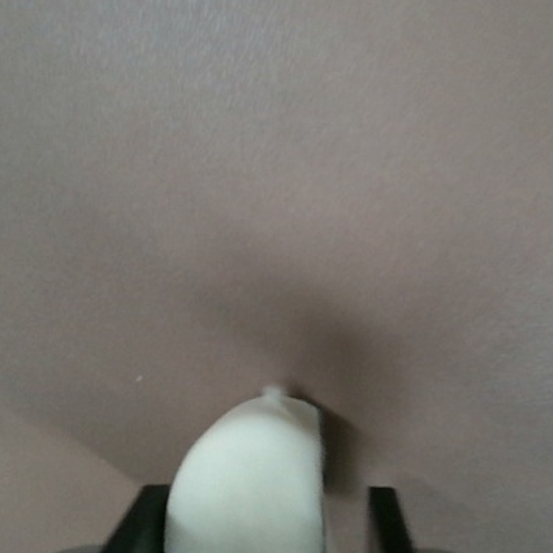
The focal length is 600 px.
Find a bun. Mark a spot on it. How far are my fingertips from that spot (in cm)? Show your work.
Where the fingertips would meet: at (266, 540), depth ≈ 16.4 cm
Bun: at (255, 547), depth ≈ 13.4 cm
Forward = object depth - fingertip depth = 13.4 - 16.4 = -3.0 cm
Right of the fingertips ≈ -0.1 cm
Down from the fingertips ≈ -1.0 cm
Distance = √(forward² + right² + down²) = √((-3.0)² + (-0.1)² + (-1.0)²) = 3.2 cm
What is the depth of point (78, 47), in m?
0.156
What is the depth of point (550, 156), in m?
0.152
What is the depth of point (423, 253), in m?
0.160
